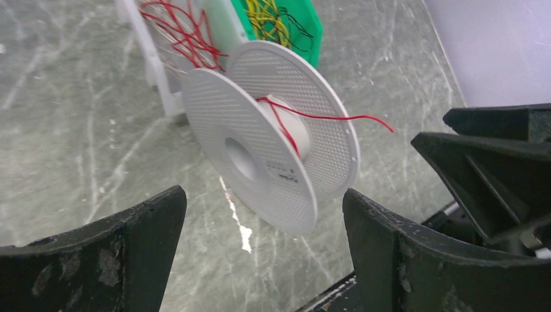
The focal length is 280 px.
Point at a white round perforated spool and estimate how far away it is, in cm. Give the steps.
Location: (247, 149)
Edge pixels: (188, 74), (310, 229)
Size in the image = sqrt((310 - 188)^2 + (229 - 74)^2) = 197 px
Actual size ≈ 18.3 cm
Depth = focal length * actual size / size in the image = 280 * 18.3 / 197 = 26.0 cm
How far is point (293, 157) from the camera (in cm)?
20.7
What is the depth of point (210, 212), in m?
0.369
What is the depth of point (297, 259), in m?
0.408
